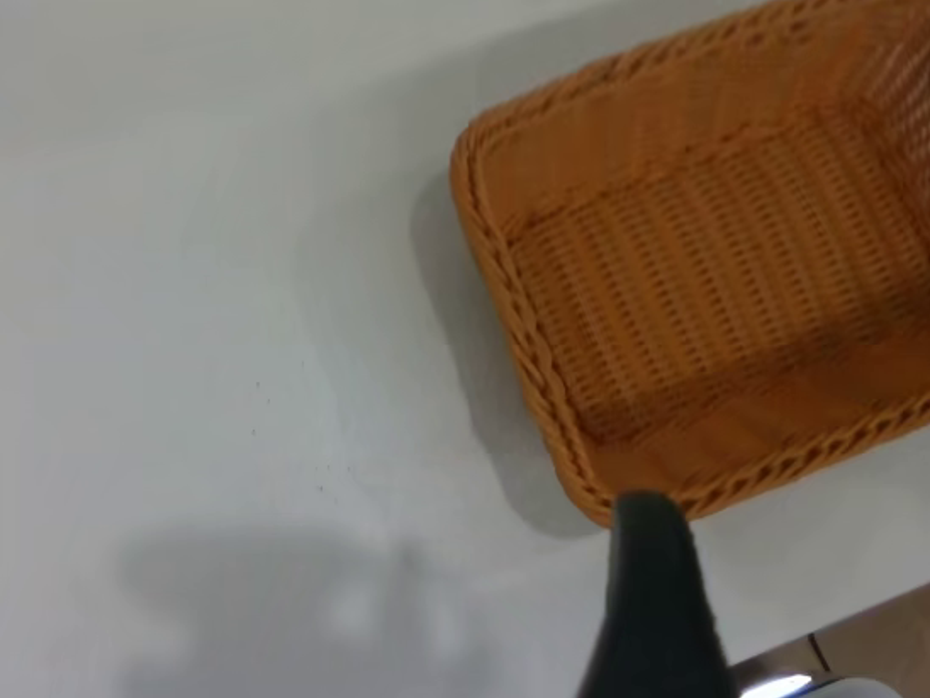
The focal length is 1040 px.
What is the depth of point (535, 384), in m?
0.444
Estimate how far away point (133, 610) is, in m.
0.482
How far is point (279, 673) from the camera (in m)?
0.487
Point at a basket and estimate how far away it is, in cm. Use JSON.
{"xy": [723, 250], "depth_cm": 55.7}
